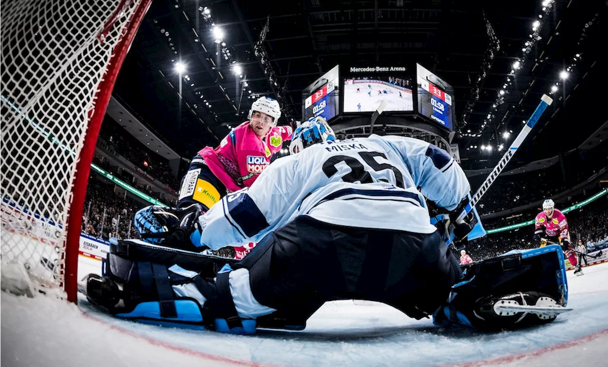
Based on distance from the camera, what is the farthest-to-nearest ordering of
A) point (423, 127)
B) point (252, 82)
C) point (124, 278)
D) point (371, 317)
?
1. point (252, 82)
2. point (423, 127)
3. point (371, 317)
4. point (124, 278)

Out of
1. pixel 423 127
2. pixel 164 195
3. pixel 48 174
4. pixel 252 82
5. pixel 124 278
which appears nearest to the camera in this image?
pixel 48 174

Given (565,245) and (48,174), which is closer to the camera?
(48,174)

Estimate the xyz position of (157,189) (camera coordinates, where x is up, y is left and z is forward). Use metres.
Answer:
(-0.31, 7.30, 18.53)

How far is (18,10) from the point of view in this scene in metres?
1.21

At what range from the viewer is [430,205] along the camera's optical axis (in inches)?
77.0

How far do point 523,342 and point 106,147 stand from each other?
51.3 ft

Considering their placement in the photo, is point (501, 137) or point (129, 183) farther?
point (501, 137)

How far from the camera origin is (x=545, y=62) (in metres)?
13.6

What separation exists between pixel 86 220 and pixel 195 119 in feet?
34.1

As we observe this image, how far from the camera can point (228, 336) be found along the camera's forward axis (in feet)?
4.02

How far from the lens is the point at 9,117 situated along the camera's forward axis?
1.16m

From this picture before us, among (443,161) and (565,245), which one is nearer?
(443,161)

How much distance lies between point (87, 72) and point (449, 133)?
389 inches

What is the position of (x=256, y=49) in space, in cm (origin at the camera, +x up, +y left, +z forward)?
(426, 150, 1184)

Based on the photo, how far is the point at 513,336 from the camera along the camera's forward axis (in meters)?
1.16

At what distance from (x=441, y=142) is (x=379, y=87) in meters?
2.69

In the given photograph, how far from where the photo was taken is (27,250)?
39.9 inches

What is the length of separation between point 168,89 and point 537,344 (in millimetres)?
17205

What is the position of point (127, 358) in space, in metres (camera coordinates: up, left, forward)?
(-0.35, 0.36, 0.75)

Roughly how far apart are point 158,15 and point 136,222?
12136 millimetres

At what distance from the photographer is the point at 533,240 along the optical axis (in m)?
18.3

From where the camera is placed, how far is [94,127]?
1.07m
